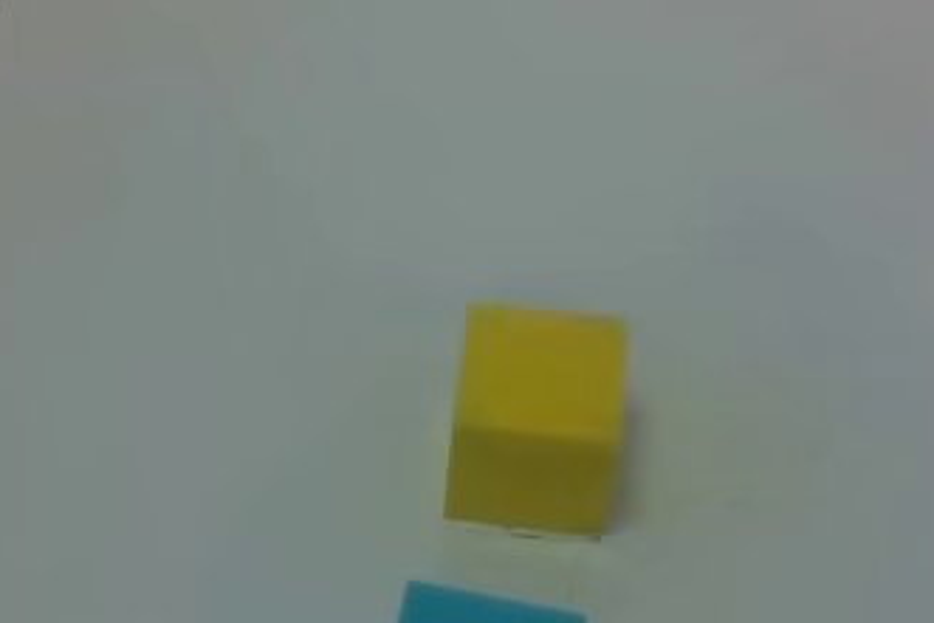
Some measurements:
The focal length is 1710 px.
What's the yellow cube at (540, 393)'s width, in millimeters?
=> 39 millimeters.
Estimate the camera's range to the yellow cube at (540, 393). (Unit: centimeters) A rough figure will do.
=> 42 centimeters.
